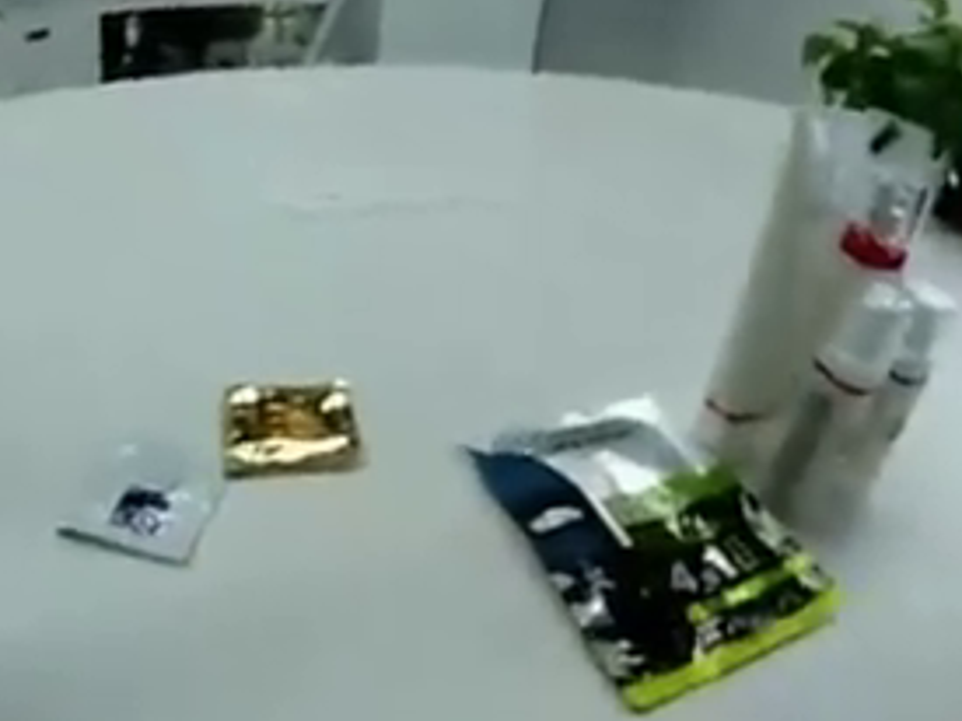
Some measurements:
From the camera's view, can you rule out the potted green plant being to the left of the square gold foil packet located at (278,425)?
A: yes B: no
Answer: A
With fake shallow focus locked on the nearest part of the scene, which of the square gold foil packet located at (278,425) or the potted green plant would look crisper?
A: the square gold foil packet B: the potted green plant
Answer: A
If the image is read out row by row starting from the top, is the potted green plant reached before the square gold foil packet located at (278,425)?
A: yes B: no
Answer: A
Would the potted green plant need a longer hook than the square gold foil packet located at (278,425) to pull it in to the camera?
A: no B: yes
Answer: B
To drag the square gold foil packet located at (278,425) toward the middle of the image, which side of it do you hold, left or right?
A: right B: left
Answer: A
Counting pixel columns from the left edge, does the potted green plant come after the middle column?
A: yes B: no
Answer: A
